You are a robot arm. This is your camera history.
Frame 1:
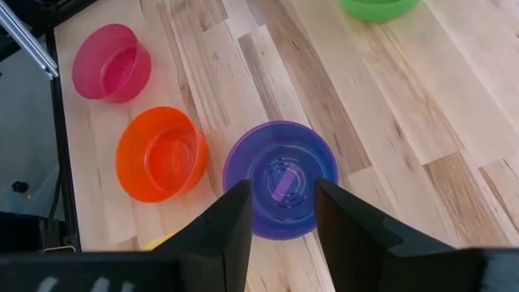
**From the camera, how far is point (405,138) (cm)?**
roughly 31.0 cm

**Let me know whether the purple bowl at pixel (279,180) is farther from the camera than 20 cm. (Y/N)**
Y

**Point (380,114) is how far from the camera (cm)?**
roughly 32.3 cm

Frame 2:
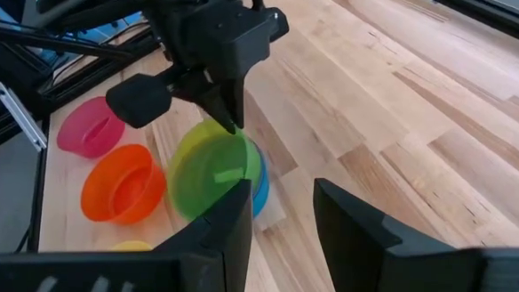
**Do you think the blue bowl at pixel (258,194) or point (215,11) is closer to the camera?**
point (215,11)

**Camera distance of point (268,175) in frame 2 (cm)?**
roughly 37.7 cm

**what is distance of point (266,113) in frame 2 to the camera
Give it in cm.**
roughly 43.6 cm

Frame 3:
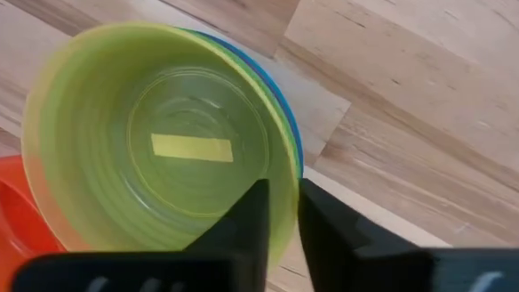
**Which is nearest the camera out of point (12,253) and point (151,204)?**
point (151,204)

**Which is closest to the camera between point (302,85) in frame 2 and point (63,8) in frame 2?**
point (302,85) in frame 2

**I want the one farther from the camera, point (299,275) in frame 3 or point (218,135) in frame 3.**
point (299,275) in frame 3

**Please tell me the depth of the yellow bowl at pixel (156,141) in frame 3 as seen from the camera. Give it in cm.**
roughly 15.6 cm

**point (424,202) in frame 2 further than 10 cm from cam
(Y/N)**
Y

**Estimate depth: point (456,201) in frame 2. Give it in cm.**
roughly 28.9 cm

